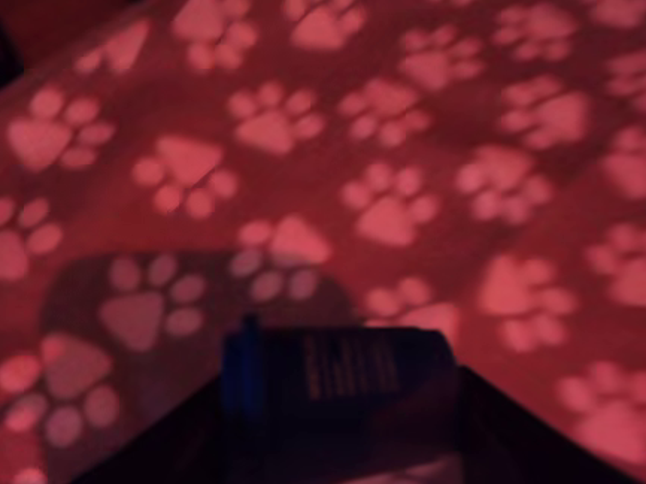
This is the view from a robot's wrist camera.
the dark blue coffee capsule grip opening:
2.6 centimetres
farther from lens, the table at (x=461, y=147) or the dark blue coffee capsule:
The table
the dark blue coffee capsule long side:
4.0 centimetres
